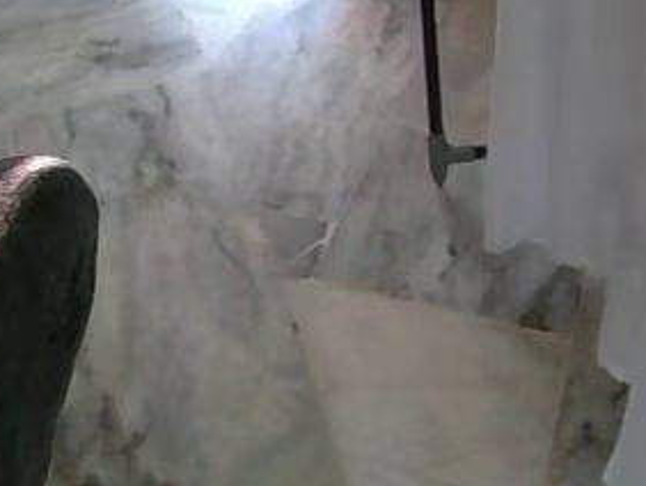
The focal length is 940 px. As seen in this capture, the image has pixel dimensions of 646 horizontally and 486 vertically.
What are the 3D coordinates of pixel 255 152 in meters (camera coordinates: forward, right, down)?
(1.242, -0.089, -0.121)

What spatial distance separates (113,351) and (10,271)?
975mm

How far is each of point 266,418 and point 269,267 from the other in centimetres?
20.5

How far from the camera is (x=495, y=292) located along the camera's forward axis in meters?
1.036

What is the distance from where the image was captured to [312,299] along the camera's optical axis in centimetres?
105.6

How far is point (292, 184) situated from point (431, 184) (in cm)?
17.8

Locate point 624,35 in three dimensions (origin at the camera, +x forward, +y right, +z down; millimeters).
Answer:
(578, 192, -131)

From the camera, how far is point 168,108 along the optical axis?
132.7 centimetres

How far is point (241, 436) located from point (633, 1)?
0.580 metres

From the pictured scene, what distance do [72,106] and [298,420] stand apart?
639 millimetres

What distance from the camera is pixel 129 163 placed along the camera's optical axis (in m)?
1.246

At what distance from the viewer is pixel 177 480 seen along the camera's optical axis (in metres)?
0.915

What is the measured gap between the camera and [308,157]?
4.018 ft

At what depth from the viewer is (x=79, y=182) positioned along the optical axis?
98mm

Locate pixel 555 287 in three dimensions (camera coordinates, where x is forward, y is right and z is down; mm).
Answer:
(1029, 257, 49)

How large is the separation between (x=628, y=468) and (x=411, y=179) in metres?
0.501

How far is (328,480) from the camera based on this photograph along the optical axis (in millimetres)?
905

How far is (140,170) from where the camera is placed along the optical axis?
4.044ft
